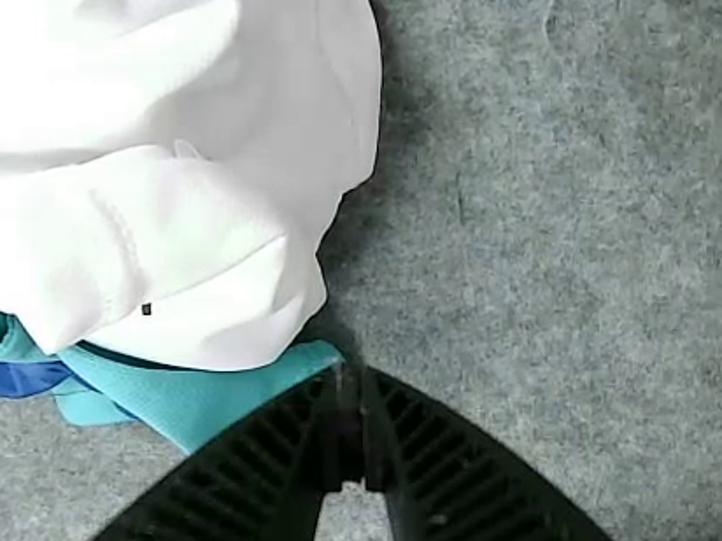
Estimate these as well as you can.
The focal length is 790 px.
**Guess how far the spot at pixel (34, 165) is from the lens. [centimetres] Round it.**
18 cm

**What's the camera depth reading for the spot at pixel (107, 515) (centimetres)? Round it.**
31 cm

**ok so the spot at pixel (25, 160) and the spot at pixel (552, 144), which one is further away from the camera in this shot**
The spot at pixel (552, 144)

